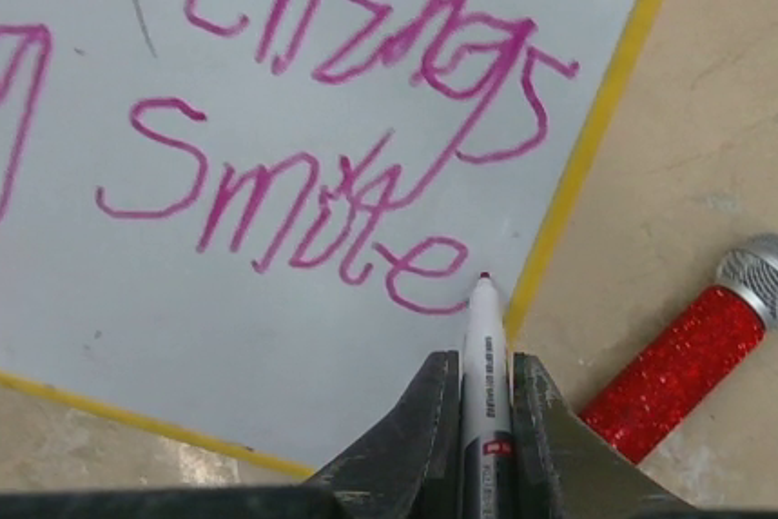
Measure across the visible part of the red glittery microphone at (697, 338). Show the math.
Real size: about 3.8 cm
Edge pixels: (676, 317), (730, 371)
Size in pixels = sqrt((730 - 676)^2 + (371 - 317)^2) = 76 px
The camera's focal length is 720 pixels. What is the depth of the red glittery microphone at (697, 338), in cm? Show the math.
Distance = focal length * real size / size in pixels = 720 * 3.8 / 76 = 36.0 cm
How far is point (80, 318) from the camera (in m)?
0.214
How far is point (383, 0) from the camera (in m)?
0.164
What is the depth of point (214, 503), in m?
0.034
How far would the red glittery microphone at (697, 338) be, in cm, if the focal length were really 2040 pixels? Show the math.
Distance = focal length * real size / size in pixels = 2040 * 3.8 / 76 = 102.0 cm
